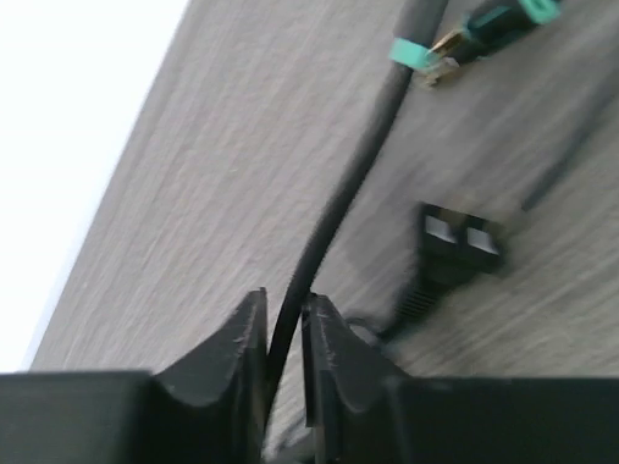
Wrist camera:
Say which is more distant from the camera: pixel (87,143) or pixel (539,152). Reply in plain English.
Of pixel (87,143) and pixel (539,152), the camera is farther from pixel (87,143).

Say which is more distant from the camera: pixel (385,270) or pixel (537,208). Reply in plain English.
Of pixel (385,270) and pixel (537,208), the camera is farther from pixel (385,270).

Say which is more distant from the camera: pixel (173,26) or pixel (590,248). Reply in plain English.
Of pixel (173,26) and pixel (590,248), the camera is farther from pixel (173,26).

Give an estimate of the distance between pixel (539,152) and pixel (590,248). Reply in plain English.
The Euclidean distance from pixel (539,152) to pixel (590,248) measures 0.031 m.

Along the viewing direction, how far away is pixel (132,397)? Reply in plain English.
The camera is separated from pixel (132,397) by 0.036 m.

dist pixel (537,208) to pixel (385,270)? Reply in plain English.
The distance separating pixel (537,208) and pixel (385,270) is roughly 0.058 m.

